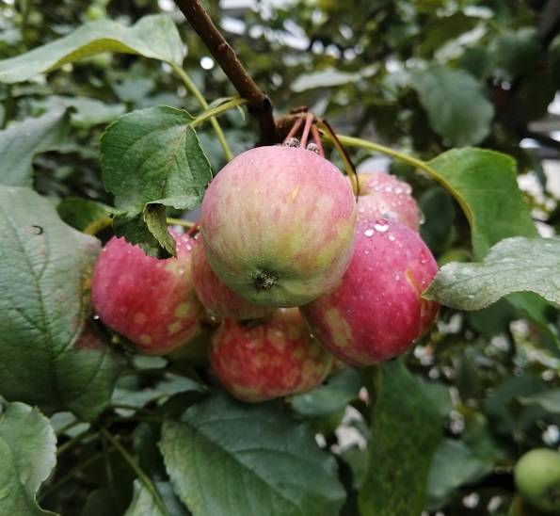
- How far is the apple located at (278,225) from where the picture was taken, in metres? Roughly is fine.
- It's about 0.30 metres away.
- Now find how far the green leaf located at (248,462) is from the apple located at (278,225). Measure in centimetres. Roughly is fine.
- Roughly 11 centimetres in a straight line.
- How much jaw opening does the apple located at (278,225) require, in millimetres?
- I'd estimate 51 millimetres.
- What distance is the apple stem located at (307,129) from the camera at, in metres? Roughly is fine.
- It's roughly 0.34 metres from the lens.
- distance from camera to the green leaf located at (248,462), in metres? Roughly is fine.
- It's about 0.36 metres away.
